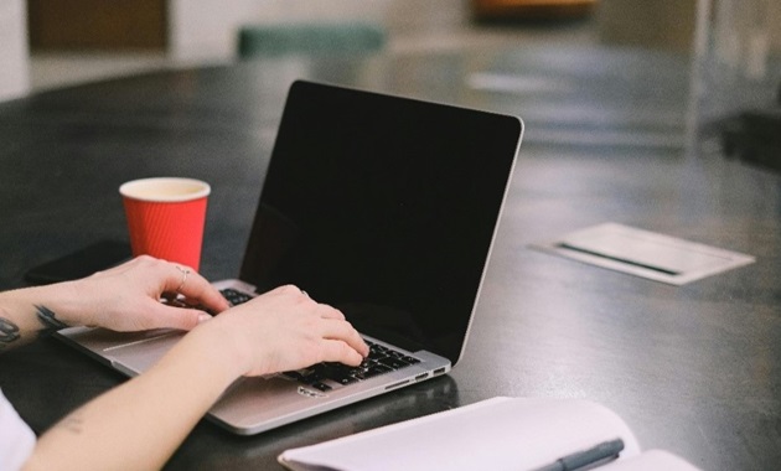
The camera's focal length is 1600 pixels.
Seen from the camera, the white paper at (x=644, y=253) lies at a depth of 172.9 cm.
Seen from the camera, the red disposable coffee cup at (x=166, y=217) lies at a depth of 153.9 cm.
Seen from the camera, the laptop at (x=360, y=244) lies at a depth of 145.9 cm.
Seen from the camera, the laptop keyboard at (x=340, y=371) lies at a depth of 131.8 cm.
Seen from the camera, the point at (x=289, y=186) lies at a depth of 154.7 cm.
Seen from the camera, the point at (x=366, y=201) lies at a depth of 146.7 cm.
